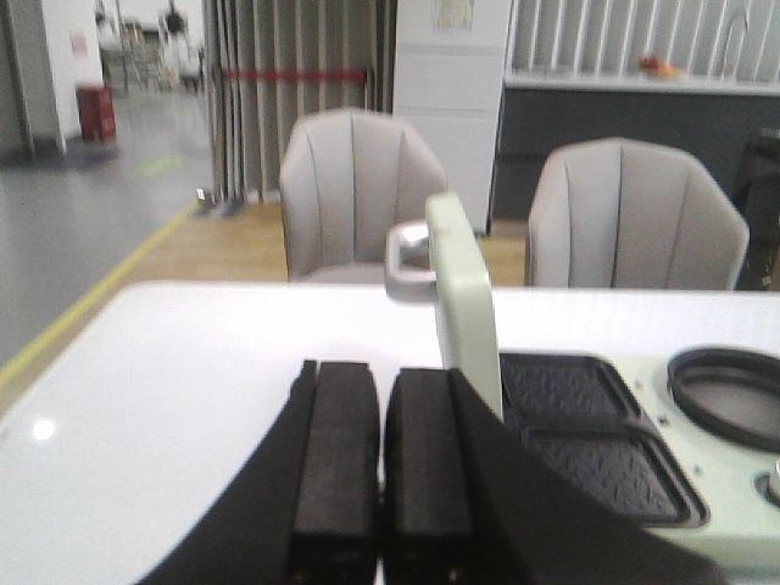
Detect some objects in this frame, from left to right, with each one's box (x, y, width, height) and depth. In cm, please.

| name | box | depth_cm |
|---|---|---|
| beige upholstered chair | [280, 110, 166, 173] | 177.6 |
| beige upholstered chair | [526, 139, 222, 151] | 142.6 |

